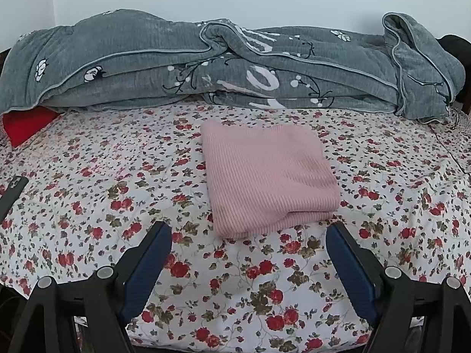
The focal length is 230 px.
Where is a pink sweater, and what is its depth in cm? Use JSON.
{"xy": [269, 177], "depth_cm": 33.7}
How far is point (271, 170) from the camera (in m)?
0.35
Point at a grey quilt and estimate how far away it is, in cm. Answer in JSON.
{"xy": [214, 65], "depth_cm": 61.3}
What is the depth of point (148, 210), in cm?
34.4
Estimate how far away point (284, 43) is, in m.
0.70
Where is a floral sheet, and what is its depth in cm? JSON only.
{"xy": [385, 164], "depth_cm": 44.2}
